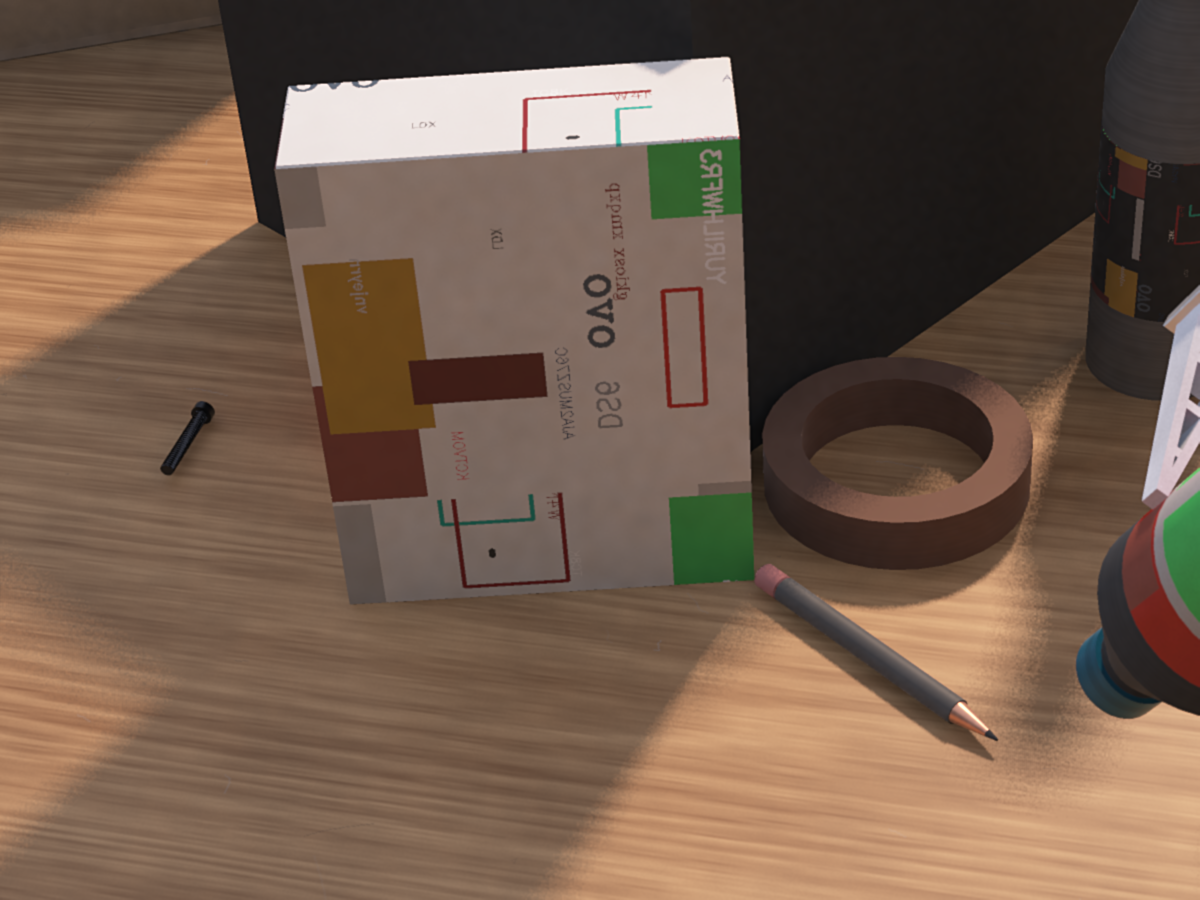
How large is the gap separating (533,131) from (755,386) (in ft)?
0.65

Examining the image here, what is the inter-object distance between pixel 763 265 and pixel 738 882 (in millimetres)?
257

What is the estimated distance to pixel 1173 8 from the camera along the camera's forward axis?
0.92 metres

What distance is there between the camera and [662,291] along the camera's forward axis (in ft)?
2.80

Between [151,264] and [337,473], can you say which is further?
[151,264]

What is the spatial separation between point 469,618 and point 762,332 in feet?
0.54

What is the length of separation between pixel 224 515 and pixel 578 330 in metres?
0.21

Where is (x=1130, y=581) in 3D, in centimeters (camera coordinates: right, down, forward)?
(15.6, 3.9, 71.2)

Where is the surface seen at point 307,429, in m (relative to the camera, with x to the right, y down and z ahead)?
(-0.125, -0.009, 1.033)

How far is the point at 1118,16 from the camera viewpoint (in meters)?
1.07

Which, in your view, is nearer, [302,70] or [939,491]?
[939,491]

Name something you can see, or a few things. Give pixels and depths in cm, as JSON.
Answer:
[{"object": "box", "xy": [525, 326], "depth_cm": 86.1}]

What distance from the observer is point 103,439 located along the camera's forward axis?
3.401 feet

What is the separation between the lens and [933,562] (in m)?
0.94

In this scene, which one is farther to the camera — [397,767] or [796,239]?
[796,239]

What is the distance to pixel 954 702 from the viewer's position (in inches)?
34.03

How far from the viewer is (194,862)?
84.1cm

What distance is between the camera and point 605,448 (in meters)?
0.90
